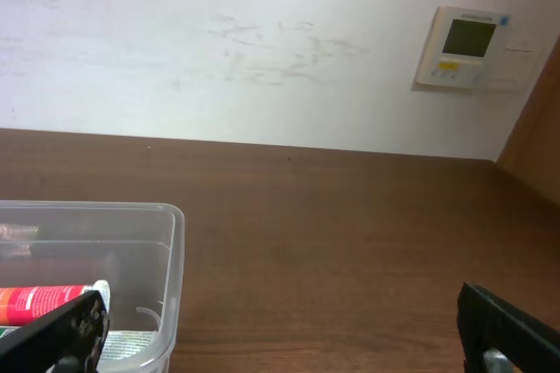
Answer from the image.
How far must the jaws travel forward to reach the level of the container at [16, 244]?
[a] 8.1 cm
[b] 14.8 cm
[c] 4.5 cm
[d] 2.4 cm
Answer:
[b] 14.8 cm
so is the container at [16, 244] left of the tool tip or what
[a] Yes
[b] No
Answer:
[a] Yes
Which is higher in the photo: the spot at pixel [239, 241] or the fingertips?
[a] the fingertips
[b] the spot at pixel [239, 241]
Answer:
[b] the spot at pixel [239, 241]
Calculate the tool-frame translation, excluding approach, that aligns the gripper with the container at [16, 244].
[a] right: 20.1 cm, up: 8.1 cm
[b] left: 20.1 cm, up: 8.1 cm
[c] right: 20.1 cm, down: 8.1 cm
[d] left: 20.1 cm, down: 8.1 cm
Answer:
[d] left: 20.1 cm, down: 8.1 cm
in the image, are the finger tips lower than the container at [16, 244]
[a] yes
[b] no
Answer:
[a] yes
